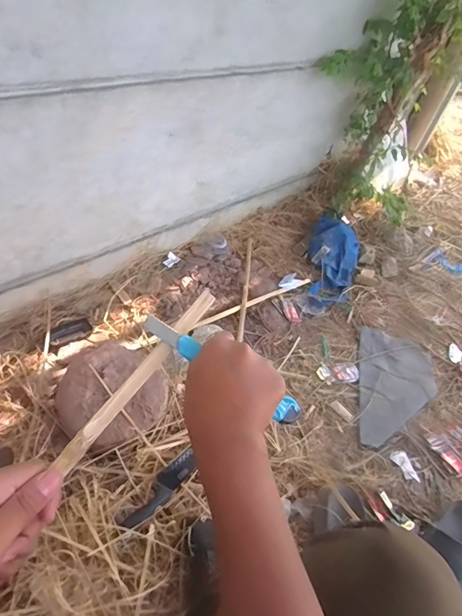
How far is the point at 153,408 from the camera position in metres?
0.84

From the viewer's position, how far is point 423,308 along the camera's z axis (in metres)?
1.32

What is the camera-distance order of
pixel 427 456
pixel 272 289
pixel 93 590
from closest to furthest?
pixel 93 590, pixel 427 456, pixel 272 289

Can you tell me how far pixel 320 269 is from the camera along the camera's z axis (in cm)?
137.6

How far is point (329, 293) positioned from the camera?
4.250 ft

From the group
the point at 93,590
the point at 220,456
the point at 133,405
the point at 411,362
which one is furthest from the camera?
the point at 411,362

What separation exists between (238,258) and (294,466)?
0.69m

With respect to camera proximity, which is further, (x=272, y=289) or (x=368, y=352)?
(x=272, y=289)

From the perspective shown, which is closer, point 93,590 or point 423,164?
point 93,590

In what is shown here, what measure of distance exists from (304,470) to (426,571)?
54.8cm

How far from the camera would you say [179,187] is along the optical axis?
1.14 metres

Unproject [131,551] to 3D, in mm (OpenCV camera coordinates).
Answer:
(-173, 424, 719)

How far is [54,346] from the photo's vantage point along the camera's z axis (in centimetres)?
96.3

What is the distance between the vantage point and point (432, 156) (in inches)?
82.27

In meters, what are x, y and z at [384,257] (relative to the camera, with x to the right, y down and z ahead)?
(0.548, -0.182, 1.478)

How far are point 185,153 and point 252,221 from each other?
46.3 cm

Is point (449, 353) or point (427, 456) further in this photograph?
point (449, 353)

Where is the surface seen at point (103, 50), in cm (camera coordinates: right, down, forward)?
(-23.6, -47.6, 76.7)

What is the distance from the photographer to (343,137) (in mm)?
1537

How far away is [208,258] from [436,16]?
939 millimetres

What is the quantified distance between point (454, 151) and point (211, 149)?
1649mm

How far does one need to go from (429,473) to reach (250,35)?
1.07 meters

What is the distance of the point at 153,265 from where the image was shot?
1228mm
